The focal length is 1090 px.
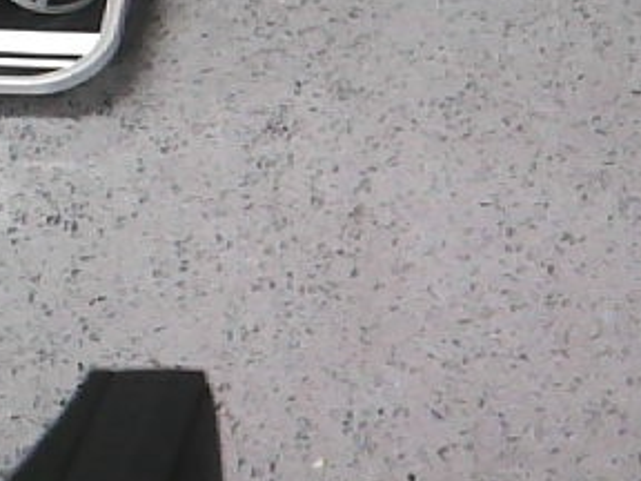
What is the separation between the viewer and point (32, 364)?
0.282 meters

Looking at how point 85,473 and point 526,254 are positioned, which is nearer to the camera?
point 85,473

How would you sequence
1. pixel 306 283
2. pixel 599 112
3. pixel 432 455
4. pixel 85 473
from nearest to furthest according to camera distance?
pixel 85 473, pixel 432 455, pixel 306 283, pixel 599 112

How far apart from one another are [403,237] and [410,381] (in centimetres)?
4.0

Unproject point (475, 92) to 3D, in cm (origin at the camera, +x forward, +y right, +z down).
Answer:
(31.4, 4.5, -4.3)

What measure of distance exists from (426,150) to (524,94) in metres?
0.035

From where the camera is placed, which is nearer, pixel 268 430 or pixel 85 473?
pixel 85 473

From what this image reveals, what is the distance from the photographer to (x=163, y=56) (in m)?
0.324

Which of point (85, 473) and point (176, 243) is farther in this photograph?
point (176, 243)

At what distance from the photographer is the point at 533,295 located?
283 millimetres

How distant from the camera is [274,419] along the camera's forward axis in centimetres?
27.2

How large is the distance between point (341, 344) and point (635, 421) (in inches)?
2.94

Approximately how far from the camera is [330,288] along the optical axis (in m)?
0.287

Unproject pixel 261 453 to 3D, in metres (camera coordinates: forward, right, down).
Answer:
(0.269, -0.014, 0.050)

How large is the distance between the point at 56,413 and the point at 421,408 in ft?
0.288

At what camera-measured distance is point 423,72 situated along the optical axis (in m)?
0.318

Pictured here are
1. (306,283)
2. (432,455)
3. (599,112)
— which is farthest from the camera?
(599,112)

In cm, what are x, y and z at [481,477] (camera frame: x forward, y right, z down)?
(26.2, 3.8, 5.6)

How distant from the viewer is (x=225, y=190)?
30.2cm

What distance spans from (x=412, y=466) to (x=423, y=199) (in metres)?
0.073

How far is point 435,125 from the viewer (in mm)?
309

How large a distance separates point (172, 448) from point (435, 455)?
6.94 inches

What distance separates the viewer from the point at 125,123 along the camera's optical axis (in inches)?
12.36
